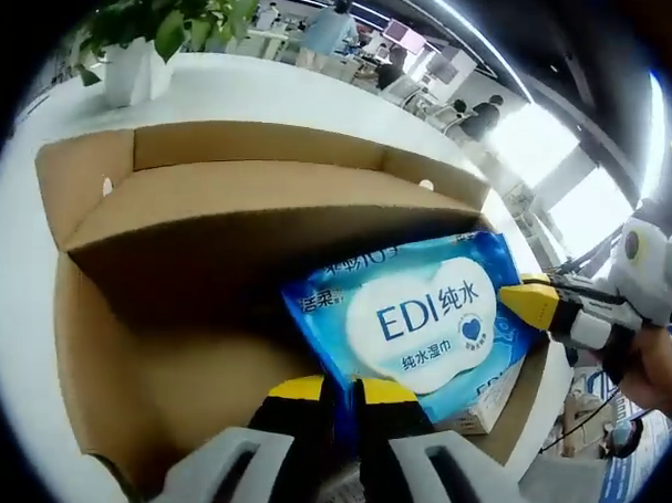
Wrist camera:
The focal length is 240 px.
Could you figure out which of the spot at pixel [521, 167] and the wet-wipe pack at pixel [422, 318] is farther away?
The spot at pixel [521, 167]
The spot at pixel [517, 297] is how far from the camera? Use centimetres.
12.2 centimeters
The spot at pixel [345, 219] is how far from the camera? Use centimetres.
11.2 centimeters
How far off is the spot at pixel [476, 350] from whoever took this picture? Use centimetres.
11.5 centimeters
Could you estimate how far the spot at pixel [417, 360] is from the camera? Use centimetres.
10.3 centimeters
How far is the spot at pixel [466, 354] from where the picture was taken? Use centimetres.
11.2 centimeters
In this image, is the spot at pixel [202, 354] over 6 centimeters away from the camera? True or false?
True
